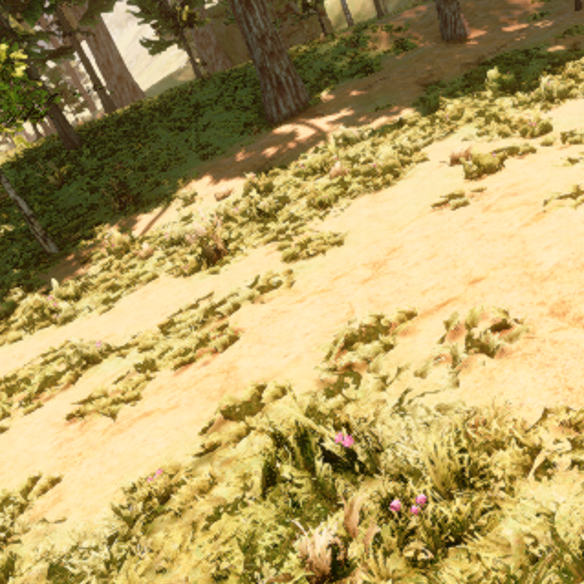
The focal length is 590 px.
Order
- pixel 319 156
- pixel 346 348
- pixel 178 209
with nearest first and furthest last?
pixel 346 348, pixel 319 156, pixel 178 209

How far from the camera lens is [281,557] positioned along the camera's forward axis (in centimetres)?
325

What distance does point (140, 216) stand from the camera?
14.5m

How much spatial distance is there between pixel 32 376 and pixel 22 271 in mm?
6288

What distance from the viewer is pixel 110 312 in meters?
10.5

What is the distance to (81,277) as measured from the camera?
42.4 feet

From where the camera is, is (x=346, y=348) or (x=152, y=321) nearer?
(x=346, y=348)

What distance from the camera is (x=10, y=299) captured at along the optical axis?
13.0 metres

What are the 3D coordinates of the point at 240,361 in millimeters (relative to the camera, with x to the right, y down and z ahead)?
(-453, 683, 6066)

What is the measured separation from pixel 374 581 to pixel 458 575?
0.41 metres

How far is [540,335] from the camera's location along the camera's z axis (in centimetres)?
400

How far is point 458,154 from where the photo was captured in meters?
9.25

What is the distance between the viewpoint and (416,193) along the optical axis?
8.81m

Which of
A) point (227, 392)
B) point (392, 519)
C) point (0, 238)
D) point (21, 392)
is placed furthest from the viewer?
point (0, 238)

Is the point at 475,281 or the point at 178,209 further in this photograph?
the point at 178,209

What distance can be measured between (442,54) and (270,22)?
4691 millimetres

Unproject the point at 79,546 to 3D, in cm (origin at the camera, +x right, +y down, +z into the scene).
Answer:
(-137, 171, 438)

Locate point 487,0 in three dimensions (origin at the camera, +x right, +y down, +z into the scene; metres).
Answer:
(6.41, -9.53, 17.98)

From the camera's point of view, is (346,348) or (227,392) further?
(227,392)

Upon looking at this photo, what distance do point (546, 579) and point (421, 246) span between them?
15.4 feet

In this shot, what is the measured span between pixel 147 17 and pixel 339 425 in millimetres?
24266

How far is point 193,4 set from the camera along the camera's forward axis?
24513 mm

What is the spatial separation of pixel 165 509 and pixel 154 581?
0.55 meters
